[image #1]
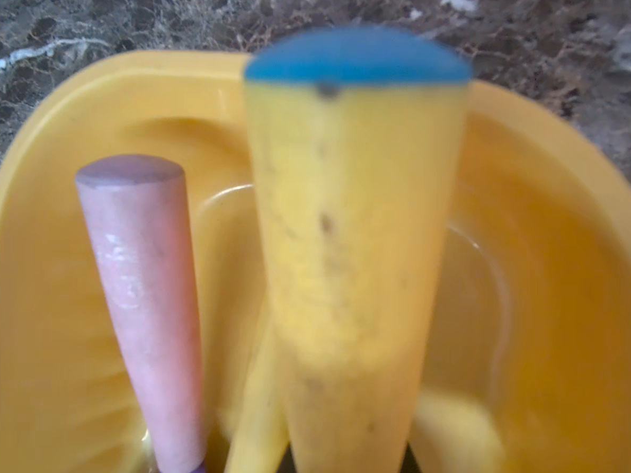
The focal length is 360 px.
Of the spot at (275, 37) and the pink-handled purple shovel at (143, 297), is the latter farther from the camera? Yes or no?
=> no
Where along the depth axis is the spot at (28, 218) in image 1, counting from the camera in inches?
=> In camera coordinates, the spot at (28, 218) in image 1 has a depth of 4.2 inches.
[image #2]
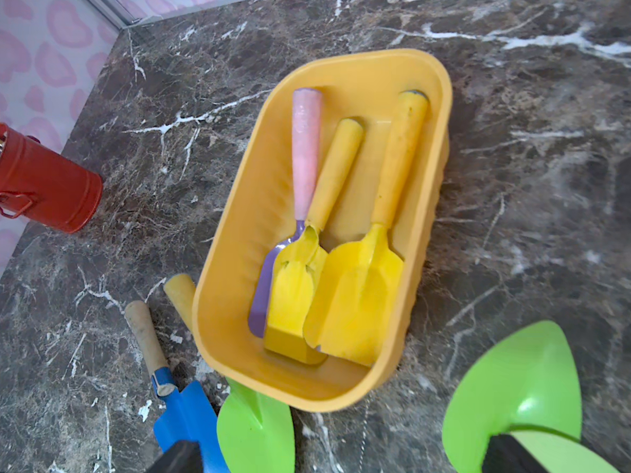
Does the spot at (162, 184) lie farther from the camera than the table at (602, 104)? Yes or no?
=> yes
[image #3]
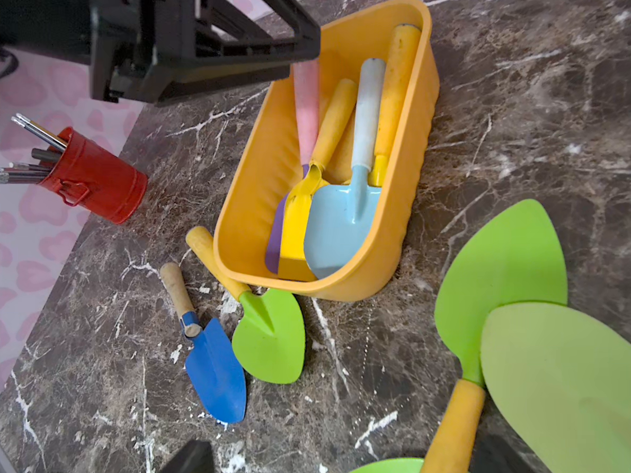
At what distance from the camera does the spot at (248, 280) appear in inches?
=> Measured from the camera, the spot at (248, 280) is 10.6 inches away.
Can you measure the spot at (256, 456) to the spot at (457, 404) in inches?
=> Measured in 3D, the distance from the spot at (256, 456) to the spot at (457, 404) is 6.8 inches.
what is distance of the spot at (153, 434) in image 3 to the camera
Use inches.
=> Relative to the camera, the spot at (153, 434) in image 3 sits at a depth of 14.2 inches.
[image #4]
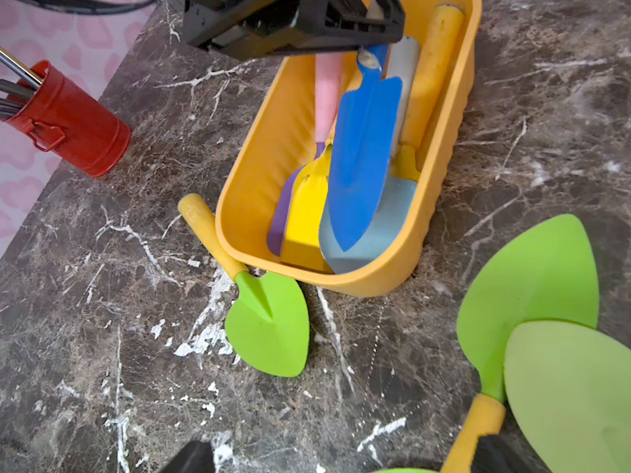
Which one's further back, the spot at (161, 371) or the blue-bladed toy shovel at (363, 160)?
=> Seen from the camera, of the spot at (161, 371) and the blue-bladed toy shovel at (363, 160) the further one is the spot at (161, 371).
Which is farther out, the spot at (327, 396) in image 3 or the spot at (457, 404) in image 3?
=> In terms of distance to the camera, between the spot at (327, 396) in image 3 and the spot at (457, 404) in image 3 the larger belongs to the spot at (327, 396) in image 3.
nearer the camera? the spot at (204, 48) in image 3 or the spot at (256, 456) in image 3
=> Of the spot at (204, 48) in image 3 and the spot at (256, 456) in image 3, the lower depth value goes to the spot at (204, 48) in image 3.
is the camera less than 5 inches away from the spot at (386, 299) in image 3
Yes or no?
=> no
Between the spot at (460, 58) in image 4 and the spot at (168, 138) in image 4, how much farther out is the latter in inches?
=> Seen from the camera, the spot at (168, 138) in image 4 lies further off than the spot at (460, 58) in image 4 by about 10.7 inches.
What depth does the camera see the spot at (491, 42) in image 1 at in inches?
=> The photo places the spot at (491, 42) in image 1 at a depth of 5.1 inches.
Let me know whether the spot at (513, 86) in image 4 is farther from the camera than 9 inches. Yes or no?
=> yes
